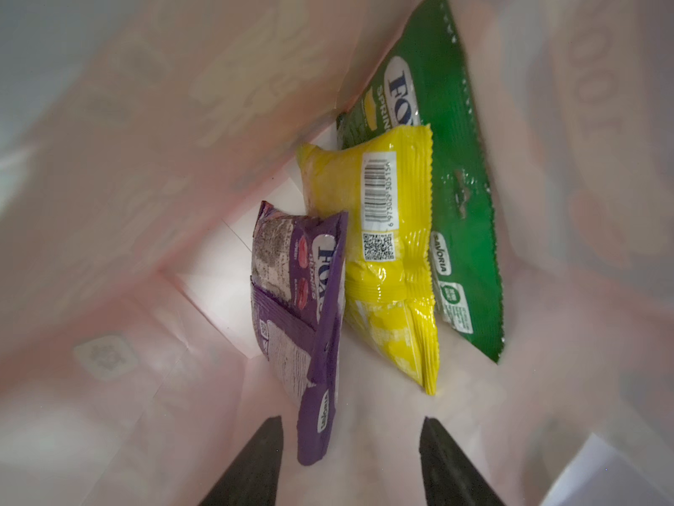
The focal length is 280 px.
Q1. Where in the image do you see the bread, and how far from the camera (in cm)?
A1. I can't spot any bread.

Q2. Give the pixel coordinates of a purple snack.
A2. (305, 307)

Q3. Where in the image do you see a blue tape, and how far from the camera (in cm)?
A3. I don't see any blue tape in this image.

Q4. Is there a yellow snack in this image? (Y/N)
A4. Y

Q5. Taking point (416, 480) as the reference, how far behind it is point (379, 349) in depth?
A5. The gap is 3.8 cm.

